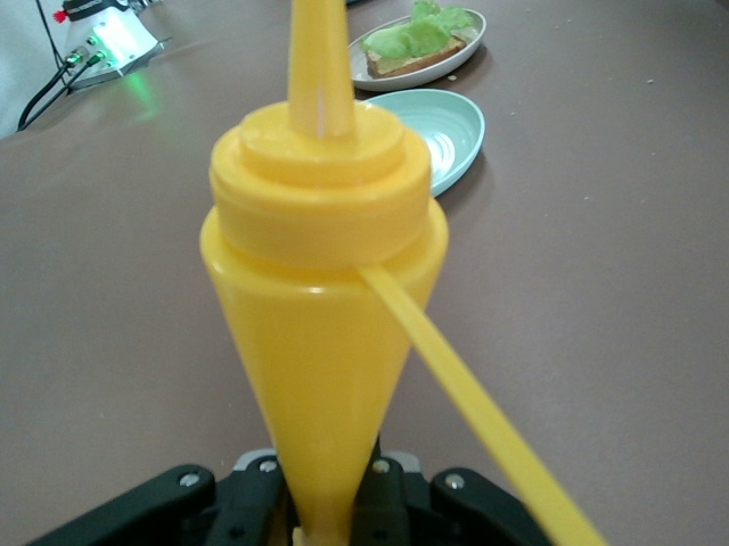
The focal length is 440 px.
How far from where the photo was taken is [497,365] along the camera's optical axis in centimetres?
26.3

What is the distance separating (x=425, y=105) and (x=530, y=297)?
10.53 inches

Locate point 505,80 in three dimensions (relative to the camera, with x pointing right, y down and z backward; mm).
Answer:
(152, -215, -484)

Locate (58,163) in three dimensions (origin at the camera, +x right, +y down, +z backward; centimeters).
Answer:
(-50.6, -18.4, -71.6)

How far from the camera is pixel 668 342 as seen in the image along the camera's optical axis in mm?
242

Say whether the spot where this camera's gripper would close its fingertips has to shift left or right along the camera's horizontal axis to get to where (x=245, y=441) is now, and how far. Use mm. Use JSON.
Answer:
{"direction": "left", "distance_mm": 66}

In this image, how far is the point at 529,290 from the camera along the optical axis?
29.2cm

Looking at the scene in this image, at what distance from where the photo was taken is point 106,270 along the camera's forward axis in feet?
1.51

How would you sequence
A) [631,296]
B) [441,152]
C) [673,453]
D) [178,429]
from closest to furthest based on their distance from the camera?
1. [673,453]
2. [631,296]
3. [178,429]
4. [441,152]

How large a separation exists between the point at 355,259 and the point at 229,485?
72 mm

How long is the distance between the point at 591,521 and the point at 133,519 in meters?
0.19

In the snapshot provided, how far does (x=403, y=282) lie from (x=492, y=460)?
177 millimetres

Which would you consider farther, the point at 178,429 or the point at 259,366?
the point at 178,429

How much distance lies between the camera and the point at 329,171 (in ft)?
0.27

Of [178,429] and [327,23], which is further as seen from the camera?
[178,429]

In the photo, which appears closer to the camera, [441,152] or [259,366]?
[259,366]

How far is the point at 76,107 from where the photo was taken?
2.981 feet

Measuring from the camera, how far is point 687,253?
276 millimetres

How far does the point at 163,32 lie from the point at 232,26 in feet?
1.02

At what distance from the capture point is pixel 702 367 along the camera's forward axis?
0.23 metres

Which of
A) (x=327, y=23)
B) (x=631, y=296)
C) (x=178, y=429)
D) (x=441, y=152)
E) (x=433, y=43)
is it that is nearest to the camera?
(x=327, y=23)

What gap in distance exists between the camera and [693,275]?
0.26 m

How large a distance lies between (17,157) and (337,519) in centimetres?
96.3

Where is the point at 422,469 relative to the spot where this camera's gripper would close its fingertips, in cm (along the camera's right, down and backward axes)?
(4.0, 4.4, -7.0)

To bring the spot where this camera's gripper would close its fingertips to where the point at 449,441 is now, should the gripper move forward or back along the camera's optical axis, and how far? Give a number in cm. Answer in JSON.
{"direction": "forward", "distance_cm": 7.7}

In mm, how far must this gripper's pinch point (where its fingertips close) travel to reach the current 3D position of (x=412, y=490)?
56

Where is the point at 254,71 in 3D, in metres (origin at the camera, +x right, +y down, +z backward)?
(-0.190, -0.344, -0.740)
